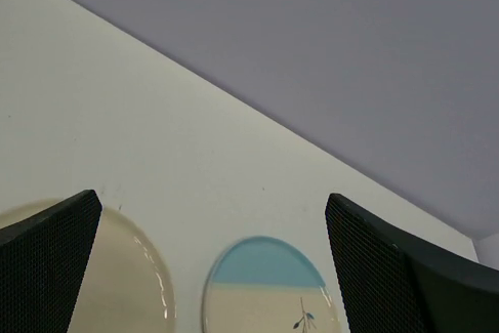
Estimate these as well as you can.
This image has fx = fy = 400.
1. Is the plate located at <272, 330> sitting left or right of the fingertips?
right
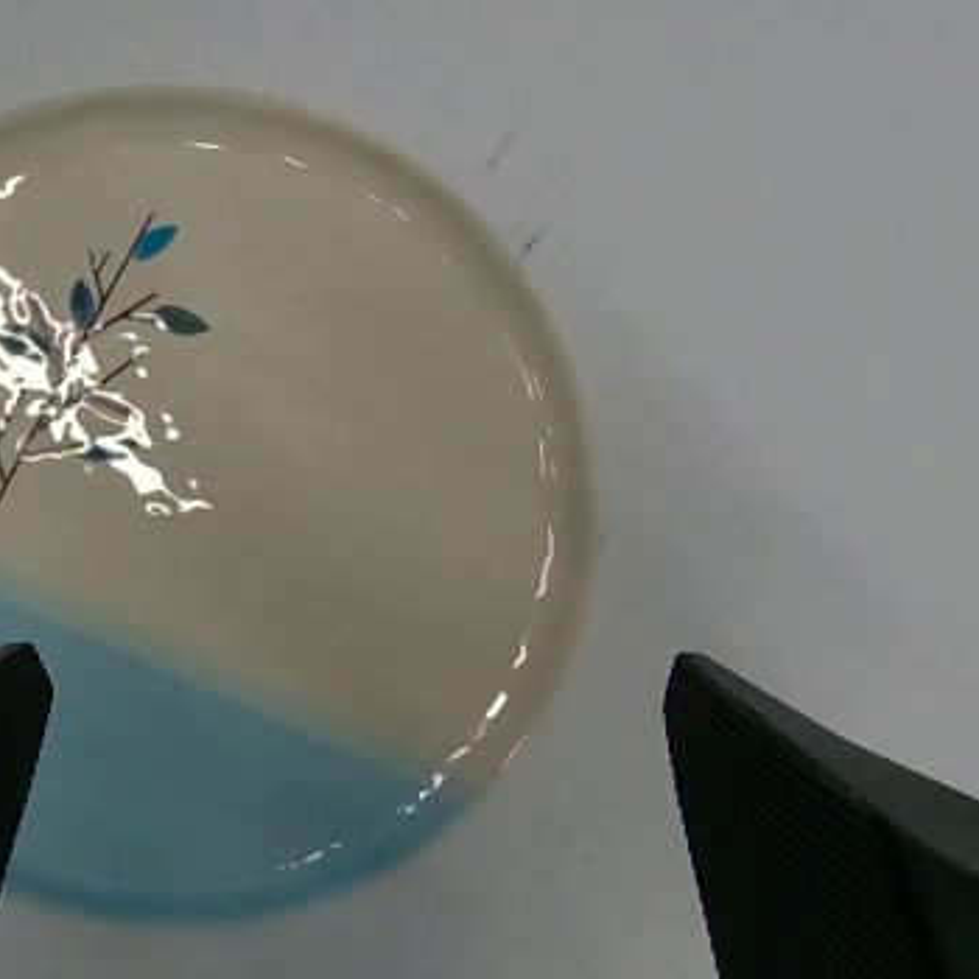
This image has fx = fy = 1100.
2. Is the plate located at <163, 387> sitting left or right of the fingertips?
left
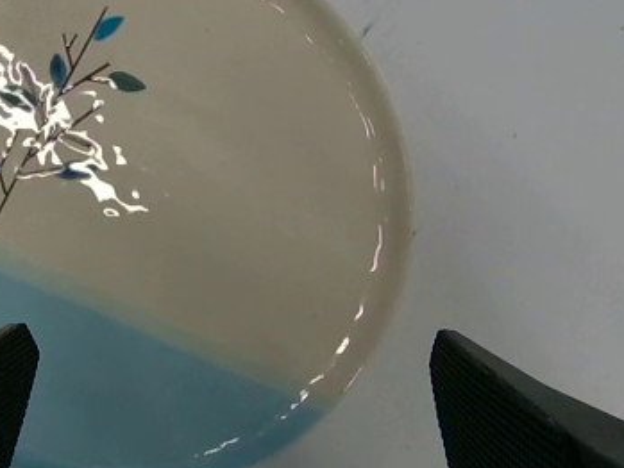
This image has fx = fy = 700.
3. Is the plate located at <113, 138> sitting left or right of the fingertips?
left
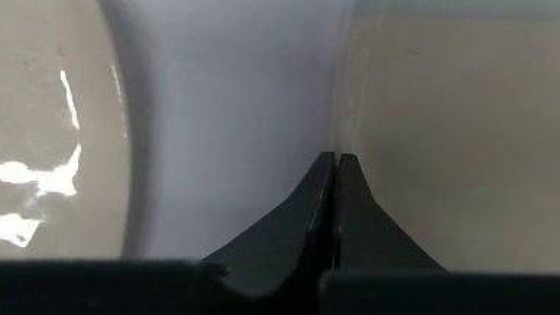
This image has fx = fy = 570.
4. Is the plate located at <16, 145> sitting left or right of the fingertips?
left
